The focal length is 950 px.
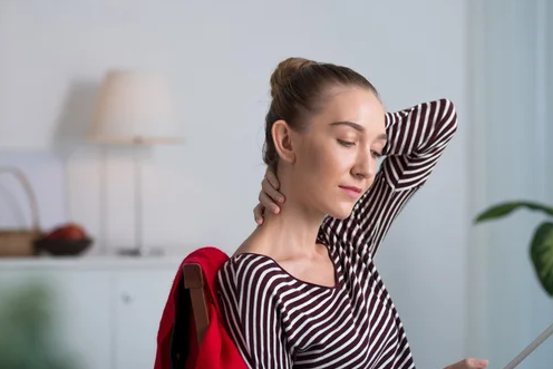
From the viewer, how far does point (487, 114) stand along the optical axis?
4291mm

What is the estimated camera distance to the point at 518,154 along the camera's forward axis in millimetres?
4208

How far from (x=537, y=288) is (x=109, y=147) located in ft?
6.54

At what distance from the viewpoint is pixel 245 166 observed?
14.3ft

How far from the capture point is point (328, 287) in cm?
127

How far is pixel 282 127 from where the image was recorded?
1277 millimetres

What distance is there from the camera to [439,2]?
447 cm

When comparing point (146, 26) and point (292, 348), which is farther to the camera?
point (146, 26)

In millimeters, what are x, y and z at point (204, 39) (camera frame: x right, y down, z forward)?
(-328, -661, 4340)

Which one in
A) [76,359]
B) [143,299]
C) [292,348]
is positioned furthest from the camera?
[143,299]

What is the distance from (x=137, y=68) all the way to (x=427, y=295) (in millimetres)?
1695

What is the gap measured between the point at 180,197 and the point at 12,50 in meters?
1.00

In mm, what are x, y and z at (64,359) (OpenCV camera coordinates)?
(-123, 102, 552)

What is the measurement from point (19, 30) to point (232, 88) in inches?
39.0

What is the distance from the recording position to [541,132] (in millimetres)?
4146

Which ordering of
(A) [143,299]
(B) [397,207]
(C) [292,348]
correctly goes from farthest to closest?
(A) [143,299]
(B) [397,207]
(C) [292,348]

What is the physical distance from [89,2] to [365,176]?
330cm

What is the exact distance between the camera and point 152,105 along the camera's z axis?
3.95 m

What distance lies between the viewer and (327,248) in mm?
1370

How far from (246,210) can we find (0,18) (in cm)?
141

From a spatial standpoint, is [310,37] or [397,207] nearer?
[397,207]

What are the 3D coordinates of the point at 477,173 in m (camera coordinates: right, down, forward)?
(0.93, -0.05, 4.38)

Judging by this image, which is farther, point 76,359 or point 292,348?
point 292,348
